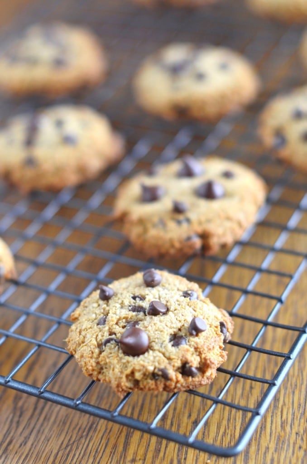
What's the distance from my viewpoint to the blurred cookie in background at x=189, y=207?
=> 35.4 centimeters, roughly.
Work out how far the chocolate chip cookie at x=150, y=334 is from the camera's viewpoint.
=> Somewhere near 29.2 centimeters.
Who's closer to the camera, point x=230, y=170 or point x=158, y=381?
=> I'd say point x=158, y=381.
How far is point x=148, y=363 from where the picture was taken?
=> That's 28.5 centimeters.
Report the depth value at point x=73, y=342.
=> Looks like 30.3 centimeters.
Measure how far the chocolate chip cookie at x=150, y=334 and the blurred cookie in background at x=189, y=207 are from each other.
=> Somewhere around 8.1 centimeters.
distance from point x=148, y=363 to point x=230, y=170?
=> Estimated: 12.3 centimeters.
